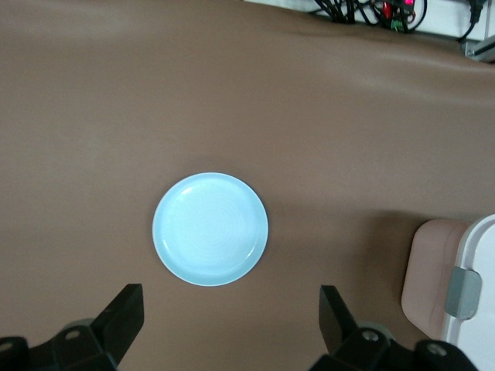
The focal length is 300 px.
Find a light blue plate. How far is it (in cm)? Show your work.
Pixel: (210, 220)
Opposite edges: (152, 229), (267, 229)
Span in the image = 267 - 152 = 115 px
True span: about 18.8 cm
Depth = focal length * true span / span in the image = 300 * 18.8 / 115 = 49.0 cm
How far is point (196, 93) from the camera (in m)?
0.502
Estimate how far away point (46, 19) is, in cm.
47.1
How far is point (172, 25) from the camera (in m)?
0.496
